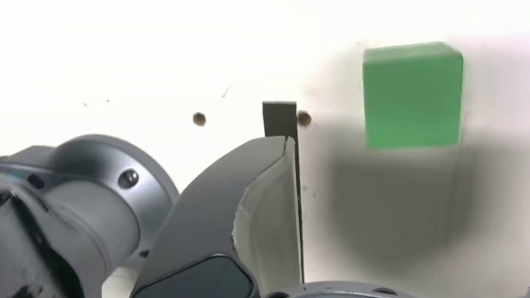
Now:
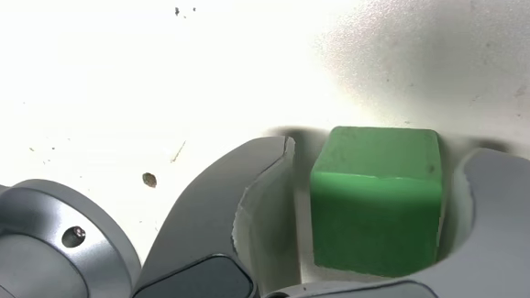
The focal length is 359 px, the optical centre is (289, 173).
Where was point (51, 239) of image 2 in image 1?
[108, 182]
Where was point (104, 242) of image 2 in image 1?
[155, 184]
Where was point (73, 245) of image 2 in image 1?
[128, 186]
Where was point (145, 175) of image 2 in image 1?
[195, 115]
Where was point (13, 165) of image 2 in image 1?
[65, 123]
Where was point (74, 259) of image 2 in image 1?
[129, 199]
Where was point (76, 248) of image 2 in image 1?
[130, 189]
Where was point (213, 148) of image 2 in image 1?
[259, 80]
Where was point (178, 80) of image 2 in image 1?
[232, 22]
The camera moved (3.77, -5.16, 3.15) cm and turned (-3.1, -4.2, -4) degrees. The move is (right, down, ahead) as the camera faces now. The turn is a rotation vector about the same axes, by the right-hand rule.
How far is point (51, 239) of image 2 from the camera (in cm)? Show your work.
In image 1: (108, 182)
Lens distortion: small
Without the rotation = (108, 182) rotated by (3.1, 4.2, 4) degrees = (140, 151)
Disparity in x = 140 - 51 = 89 px
Pixels from centre = 140 - 289 = -149 px
Depth = (focal length * move right - pixels from centre * move ahead) / disparity = (359 * 3.77 - (-149) * 3.15) / 89 = (1353.43 - (-469.35)) / 89 = 1822.78 / 89 = 20.5 cm
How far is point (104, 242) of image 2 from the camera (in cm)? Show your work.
In image 1: (155, 184)
Lens distortion: small
Without the rotation = (155, 184) rotated by (3.1, 4.2, 4) degrees = (184, 156)
Disparity in y = 156 - 242 = -86 px
Pixels from centre = 156 - 173 = -17 px
Depth = (focal length * move down - pixels from centre * move ahead) / disparity = (359 * (-5.16) - (-17) * 3.15) / (-86) = (-1852.44 - (-53.55)) / (-86) = -1798.89 / (-86) = 20.9 cm
